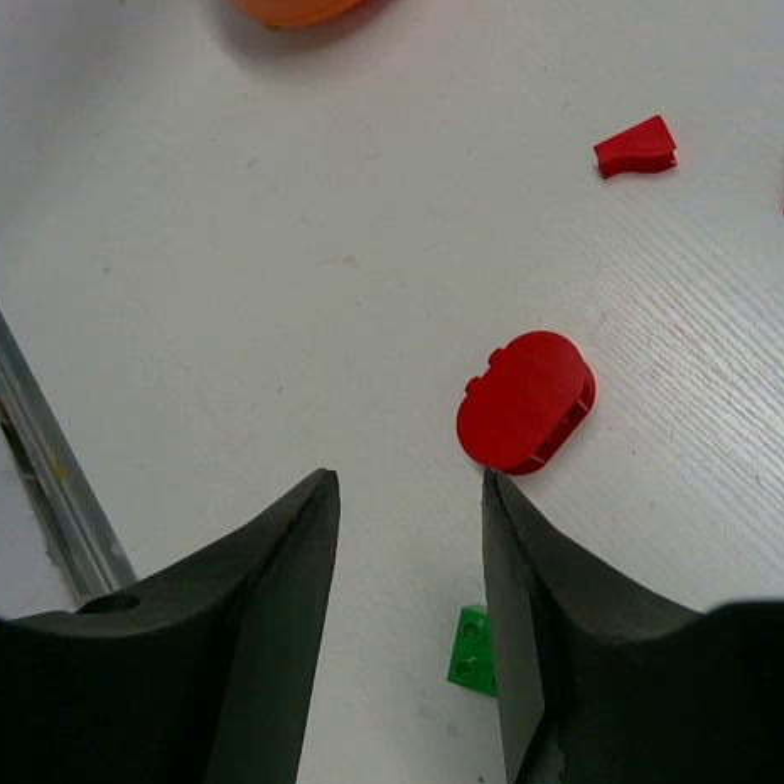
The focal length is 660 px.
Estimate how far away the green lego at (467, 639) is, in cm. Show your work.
Actual span ≈ 3.3 cm
Edge pixels: (465, 608), (472, 690)
Apparent span = √((472 − 465)² + (690 − 608)²) = 82 px
Depth = focal length × actual span / apparent span = 660 × 3.3 / 82 = 26.6 cm
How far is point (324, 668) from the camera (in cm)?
31.9
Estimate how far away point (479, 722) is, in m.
0.287
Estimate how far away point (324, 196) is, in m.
0.371
